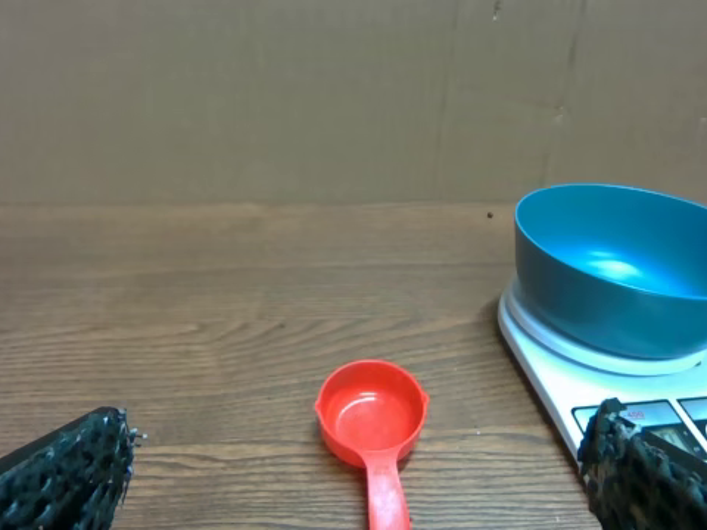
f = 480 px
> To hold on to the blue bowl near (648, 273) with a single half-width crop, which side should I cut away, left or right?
left
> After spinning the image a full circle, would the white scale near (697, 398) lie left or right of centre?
right
